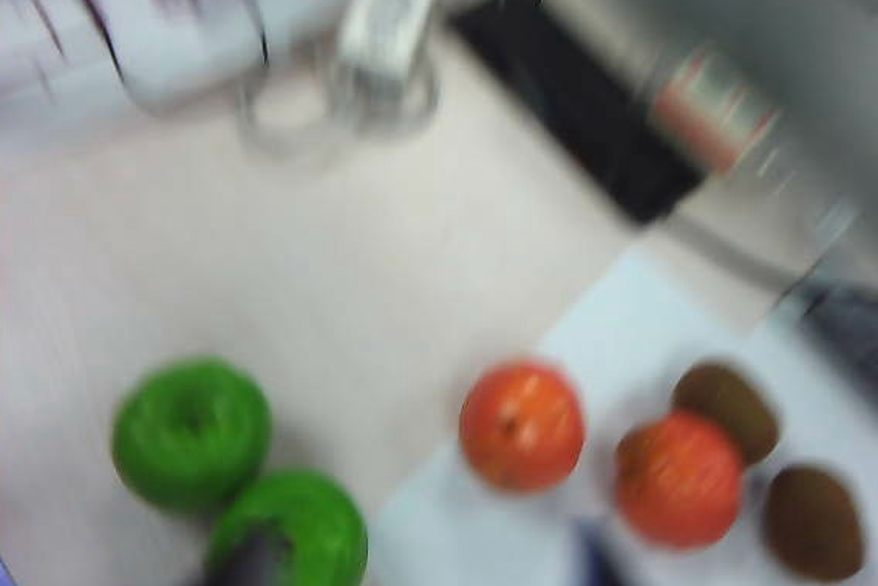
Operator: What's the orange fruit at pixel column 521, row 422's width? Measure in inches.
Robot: 2.8 in
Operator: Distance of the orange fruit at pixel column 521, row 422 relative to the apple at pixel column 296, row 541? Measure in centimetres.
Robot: 12.8 cm
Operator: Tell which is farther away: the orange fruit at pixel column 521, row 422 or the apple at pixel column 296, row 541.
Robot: the orange fruit
